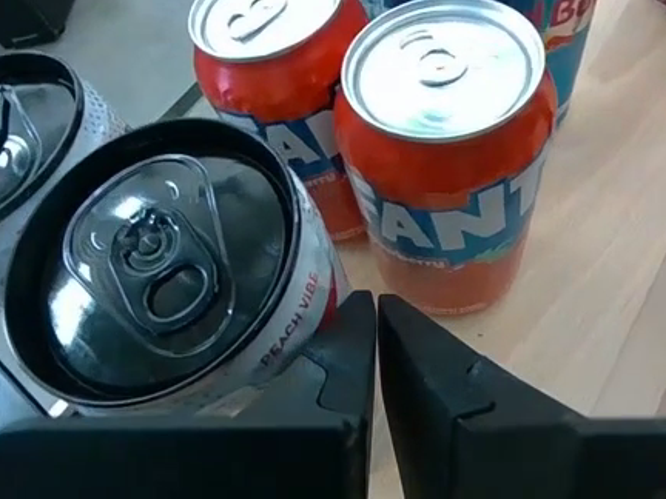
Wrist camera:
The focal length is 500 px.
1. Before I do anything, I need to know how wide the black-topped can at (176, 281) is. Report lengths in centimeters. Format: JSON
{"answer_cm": 6.2}
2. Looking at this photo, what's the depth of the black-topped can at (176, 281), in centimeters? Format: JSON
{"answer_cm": 9.6}
